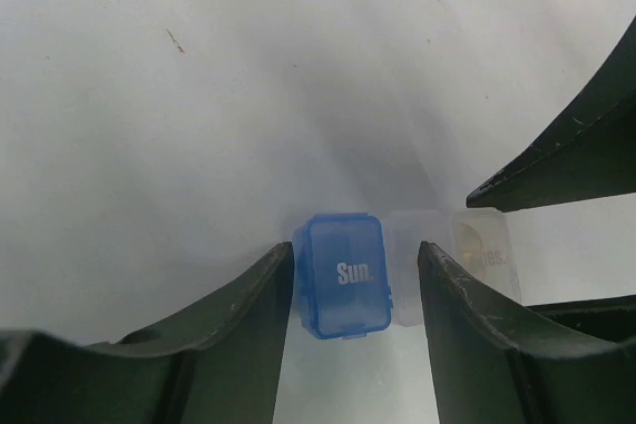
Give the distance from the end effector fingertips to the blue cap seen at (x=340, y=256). 0.3 in
